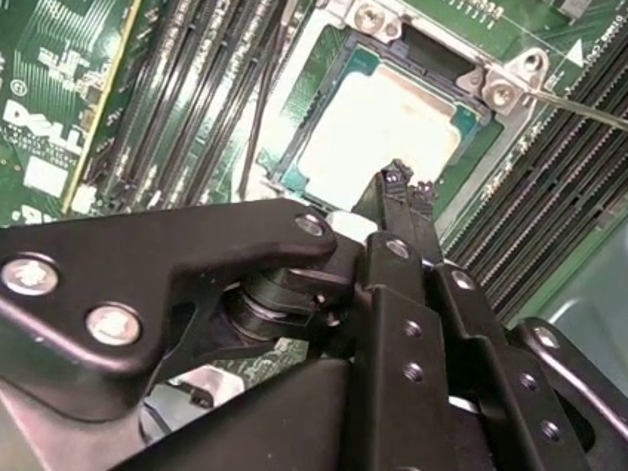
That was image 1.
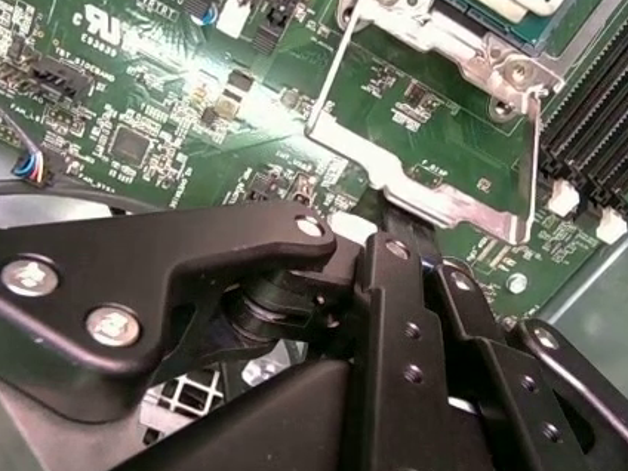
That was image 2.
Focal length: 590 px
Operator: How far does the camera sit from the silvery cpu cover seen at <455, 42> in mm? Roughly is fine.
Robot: about 172 millimetres
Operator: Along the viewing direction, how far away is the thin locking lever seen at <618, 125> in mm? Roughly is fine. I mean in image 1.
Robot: about 171 millimetres
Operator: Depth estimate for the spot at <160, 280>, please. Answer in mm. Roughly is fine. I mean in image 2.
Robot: about 85 millimetres
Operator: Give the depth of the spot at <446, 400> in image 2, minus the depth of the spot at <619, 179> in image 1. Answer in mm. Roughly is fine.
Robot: -107 millimetres
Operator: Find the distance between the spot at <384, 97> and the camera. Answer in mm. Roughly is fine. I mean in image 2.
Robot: about 187 millimetres
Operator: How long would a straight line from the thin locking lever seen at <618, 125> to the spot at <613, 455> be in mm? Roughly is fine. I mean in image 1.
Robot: about 108 millimetres
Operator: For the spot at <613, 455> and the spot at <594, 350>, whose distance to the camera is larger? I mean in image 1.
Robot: the spot at <594, 350>
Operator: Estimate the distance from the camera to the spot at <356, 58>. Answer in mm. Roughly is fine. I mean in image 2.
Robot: about 182 millimetres
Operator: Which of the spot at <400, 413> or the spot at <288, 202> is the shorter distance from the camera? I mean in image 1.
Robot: the spot at <400, 413>
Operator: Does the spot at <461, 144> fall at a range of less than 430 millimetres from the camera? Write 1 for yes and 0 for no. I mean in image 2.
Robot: 1
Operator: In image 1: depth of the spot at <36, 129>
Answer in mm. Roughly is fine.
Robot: about 201 millimetres
